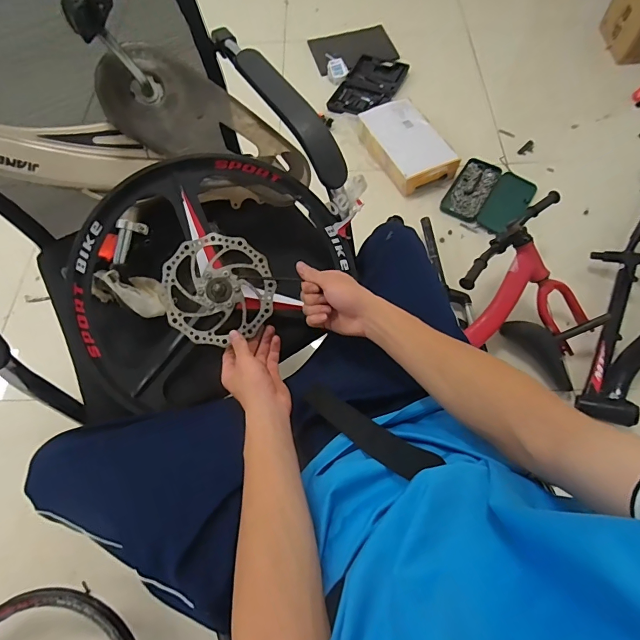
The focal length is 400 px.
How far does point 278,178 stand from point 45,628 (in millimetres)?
1102

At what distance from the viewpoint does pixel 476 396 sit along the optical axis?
1.303 ft

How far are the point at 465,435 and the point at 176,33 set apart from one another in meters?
0.744

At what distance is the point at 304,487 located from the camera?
0.429m

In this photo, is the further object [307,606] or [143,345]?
[143,345]

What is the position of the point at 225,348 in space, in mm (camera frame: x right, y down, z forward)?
(-131, 39, 552)

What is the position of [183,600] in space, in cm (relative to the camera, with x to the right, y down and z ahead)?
(-14.8, 30.4, 43.2)

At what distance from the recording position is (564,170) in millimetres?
1304

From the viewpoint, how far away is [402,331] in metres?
0.464

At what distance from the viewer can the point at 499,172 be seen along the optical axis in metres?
1.345

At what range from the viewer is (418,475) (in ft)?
1.122

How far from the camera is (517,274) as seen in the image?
38.86 inches

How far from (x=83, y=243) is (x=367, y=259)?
17.16 inches

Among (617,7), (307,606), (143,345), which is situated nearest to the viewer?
(307,606)

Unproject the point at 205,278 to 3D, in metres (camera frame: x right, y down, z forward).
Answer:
(-0.157, -0.057, 0.548)

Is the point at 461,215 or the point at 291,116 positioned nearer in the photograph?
the point at 291,116

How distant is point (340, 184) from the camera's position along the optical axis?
57.9 centimetres

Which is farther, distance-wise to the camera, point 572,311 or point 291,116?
point 572,311

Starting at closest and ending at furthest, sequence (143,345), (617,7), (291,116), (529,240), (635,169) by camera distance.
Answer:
(291,116) < (143,345) < (529,240) < (635,169) < (617,7)

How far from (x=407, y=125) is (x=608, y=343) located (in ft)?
3.035

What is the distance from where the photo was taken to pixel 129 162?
0.619 meters

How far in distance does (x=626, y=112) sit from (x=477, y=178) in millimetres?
710

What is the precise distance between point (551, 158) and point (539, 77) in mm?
578
